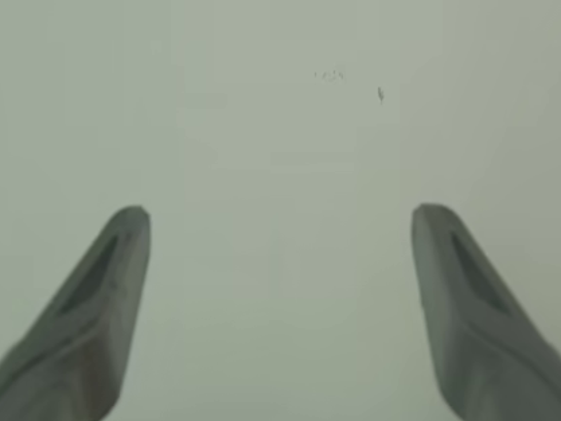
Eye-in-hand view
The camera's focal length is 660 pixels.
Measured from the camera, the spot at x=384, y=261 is 0.509 m away.
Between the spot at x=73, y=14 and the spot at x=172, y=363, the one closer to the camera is the spot at x=73, y=14.
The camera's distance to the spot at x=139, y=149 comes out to 0.470 m.
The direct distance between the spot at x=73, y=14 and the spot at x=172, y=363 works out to 0.272 m.
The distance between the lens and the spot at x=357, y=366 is 0.529 m.
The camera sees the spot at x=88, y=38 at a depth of 0.448 m.
